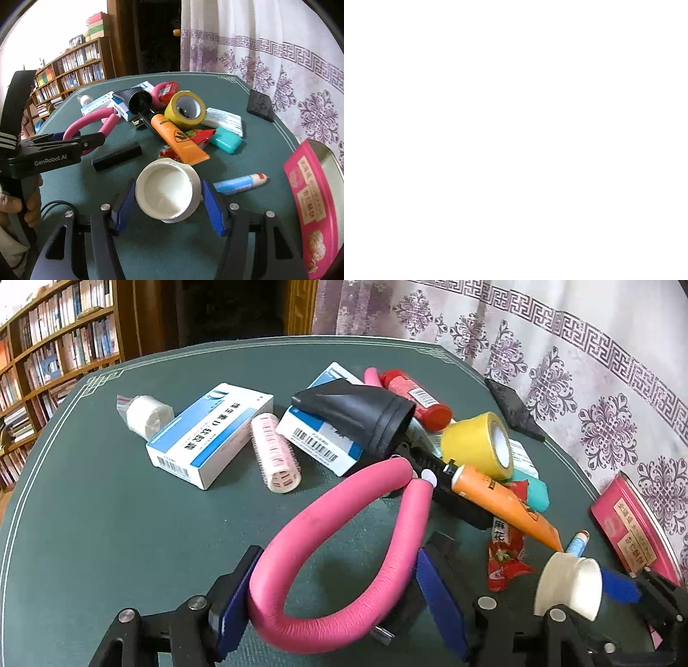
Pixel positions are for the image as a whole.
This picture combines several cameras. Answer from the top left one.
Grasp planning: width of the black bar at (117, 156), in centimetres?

About 2.1cm.

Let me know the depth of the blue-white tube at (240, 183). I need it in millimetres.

I'd say 142mm.

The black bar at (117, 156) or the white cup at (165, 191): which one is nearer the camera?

The white cup is in front.

